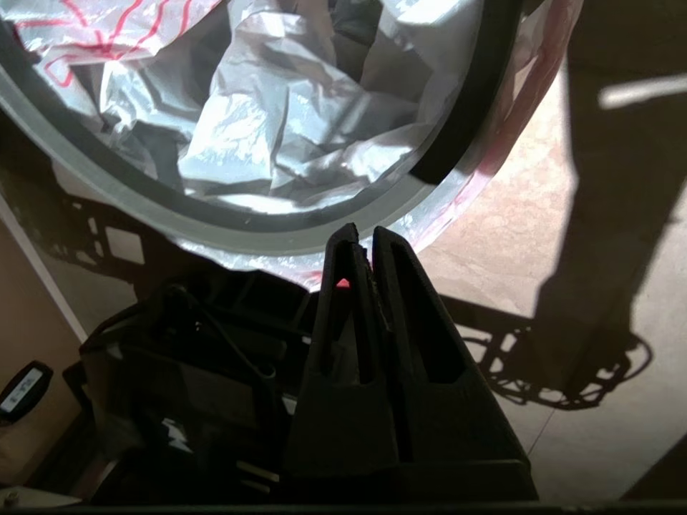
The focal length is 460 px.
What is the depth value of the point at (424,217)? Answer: Approximately 0.220m.
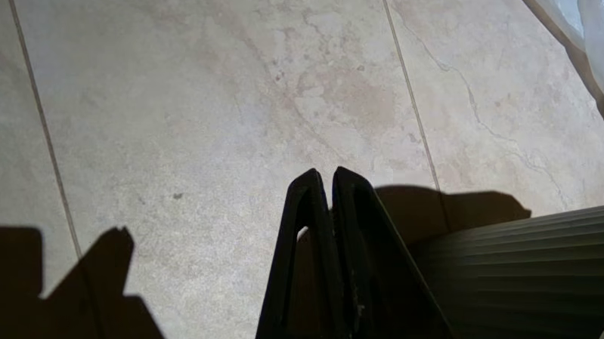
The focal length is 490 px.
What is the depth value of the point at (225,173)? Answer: Approximately 0.375m.
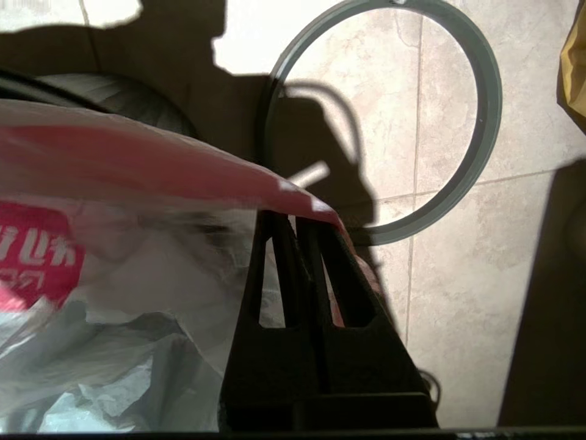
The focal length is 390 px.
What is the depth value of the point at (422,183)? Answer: Approximately 0.453m.
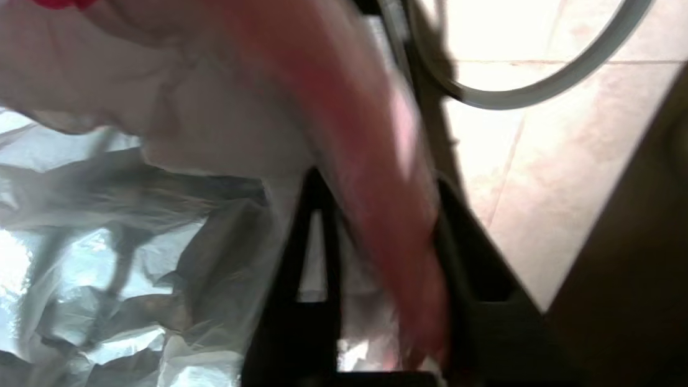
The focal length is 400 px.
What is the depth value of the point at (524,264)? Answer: Approximately 0.619m.
